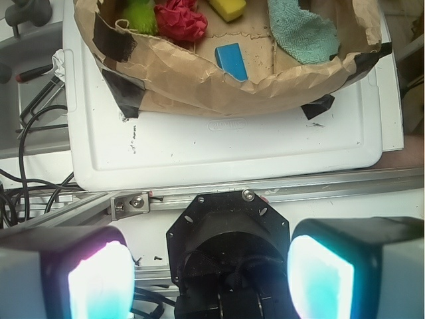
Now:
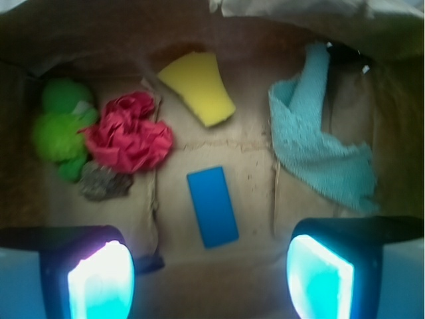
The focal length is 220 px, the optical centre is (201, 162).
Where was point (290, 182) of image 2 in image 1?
[284, 57]
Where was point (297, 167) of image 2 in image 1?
[287, 42]
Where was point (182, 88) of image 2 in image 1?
out of view
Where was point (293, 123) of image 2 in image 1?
[281, 4]
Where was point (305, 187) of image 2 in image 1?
[294, 60]
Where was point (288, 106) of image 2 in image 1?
out of view
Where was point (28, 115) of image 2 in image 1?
[114, 11]
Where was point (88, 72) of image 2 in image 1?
out of view
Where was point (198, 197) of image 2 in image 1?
[222, 61]
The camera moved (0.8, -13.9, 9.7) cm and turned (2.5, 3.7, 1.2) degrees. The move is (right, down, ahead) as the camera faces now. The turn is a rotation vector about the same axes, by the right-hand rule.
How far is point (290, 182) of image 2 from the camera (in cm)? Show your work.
In image 1: (284, 57)
Lens distortion: small
Corrected for the turn = (284, 57) rotated by (-2.5, -3.7, -1.2) degrees = (265, 69)
Parallax in y = 69 - 182 = -113 px
Pixels from centre = 69 - 162 = -93 px
Depth = (focal length * move down - pixels from centre * move ahead) / parallax = (220 * (-13.9) - (-93) * 9.7) / (-113) = (-3058 - (-902.1)) / (-113) = -2155.9 / (-113) = 19.1 cm
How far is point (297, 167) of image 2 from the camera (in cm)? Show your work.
In image 1: (287, 42)
Lens distortion: small
Corrected for the turn = (287, 42) rotated by (-2.5, -3.7, -1.2) degrees = (267, 55)
Parallax in y = 55 - 167 = -112 px
Pixels from centre = 55 - 162 = -107 px
Depth = (focal length * move down - pixels from centre * move ahead) / parallax = (220 * (-13.9) - (-107) * 9.7) / (-112) = (-3058 - (-1037.9)) / (-112) = -2020.1 / (-112) = 18.0 cm
